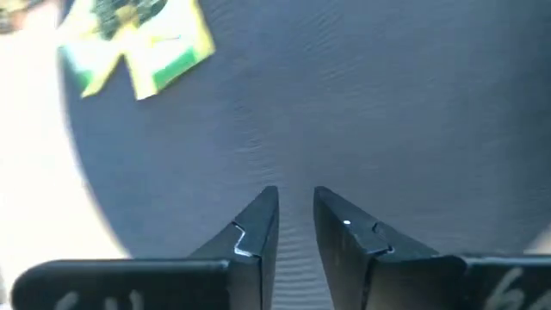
The point at 33,147 is at a depth of 11.7 inches.
The point at 173,116 is at a depth of 8.4 inches.
The point at 380,165 is at a depth of 6.1 inches.
The point at 132,118 is at a depth of 9.1 inches.
The point at 121,241 is at a depth of 9.7 inches.
The point at 51,232 is at a depth of 11.5 inches.
